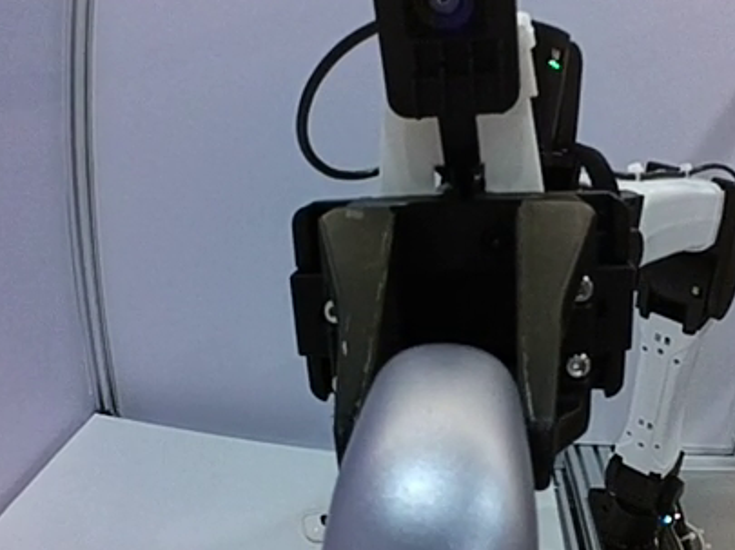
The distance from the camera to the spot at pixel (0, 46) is 62.1 centimetres.
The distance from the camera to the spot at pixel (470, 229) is 16.6 centimetres.
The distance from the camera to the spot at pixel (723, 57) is 66.6 centimetres.
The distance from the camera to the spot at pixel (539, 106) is 23.2 centimetres.
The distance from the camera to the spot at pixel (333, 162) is 78.5 centimetres.
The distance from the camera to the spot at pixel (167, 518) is 69.5 centimetres.
